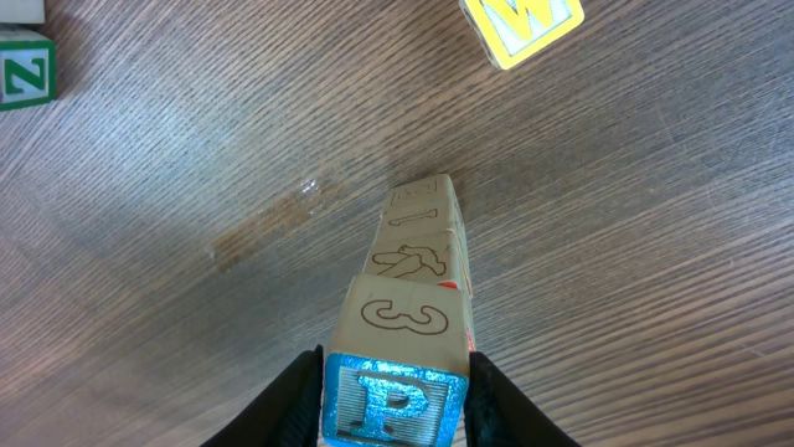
Relative to the gripper's current aim, how far over and up or down is the cube at (x=26, y=47) (millimeters)? Say it as you would aloud.
left: one hundred fifty-seven millimetres, up: sixty-eight millimetres

